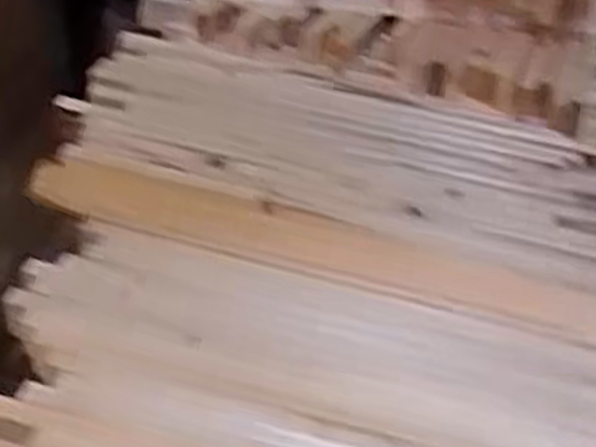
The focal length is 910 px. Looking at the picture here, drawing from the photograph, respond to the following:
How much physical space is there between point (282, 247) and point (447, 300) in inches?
5.95

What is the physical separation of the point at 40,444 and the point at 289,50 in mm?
556

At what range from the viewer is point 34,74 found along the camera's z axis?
4.667 ft

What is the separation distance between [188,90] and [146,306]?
29.9 centimetres

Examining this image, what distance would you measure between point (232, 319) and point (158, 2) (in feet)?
1.699

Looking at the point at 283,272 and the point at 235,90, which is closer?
the point at 283,272

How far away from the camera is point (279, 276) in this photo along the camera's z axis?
793 mm

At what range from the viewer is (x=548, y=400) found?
0.699m

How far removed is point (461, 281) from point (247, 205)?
0.202 meters

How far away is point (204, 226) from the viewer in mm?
817

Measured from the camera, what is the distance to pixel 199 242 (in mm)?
816

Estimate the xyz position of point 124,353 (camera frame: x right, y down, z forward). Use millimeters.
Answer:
(-136, 102, 726)

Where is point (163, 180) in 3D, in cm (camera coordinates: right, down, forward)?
(-12.4, -3.9, 84.5)

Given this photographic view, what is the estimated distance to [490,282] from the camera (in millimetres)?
773

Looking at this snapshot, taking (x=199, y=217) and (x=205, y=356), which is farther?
(x=199, y=217)

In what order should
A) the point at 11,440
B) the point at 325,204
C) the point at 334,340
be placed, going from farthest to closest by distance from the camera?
the point at 325,204 > the point at 334,340 > the point at 11,440

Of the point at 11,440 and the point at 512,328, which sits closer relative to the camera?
the point at 11,440

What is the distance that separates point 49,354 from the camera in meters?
0.726

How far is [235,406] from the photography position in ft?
2.243

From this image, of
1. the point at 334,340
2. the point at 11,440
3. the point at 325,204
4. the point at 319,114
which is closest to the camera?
the point at 11,440

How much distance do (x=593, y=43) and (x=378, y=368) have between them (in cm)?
50.4

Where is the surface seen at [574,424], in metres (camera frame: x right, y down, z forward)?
(0.209, 0.152, 0.680)

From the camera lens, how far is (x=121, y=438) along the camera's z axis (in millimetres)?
660
